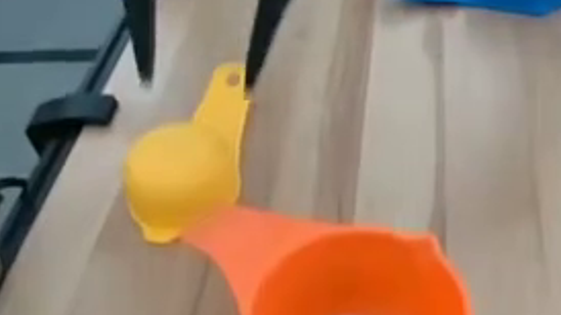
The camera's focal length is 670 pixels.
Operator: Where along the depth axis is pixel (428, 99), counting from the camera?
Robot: 0.407 metres
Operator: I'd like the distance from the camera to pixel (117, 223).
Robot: 0.362 metres
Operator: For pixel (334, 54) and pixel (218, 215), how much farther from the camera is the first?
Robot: 0.110 metres
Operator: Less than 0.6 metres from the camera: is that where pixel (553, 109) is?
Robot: yep
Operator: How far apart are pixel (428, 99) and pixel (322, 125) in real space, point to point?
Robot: 0.066 metres
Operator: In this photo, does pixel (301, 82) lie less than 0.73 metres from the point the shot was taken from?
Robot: yep
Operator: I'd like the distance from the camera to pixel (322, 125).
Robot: 0.402 metres
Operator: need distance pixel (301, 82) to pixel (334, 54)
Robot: 0.035 metres
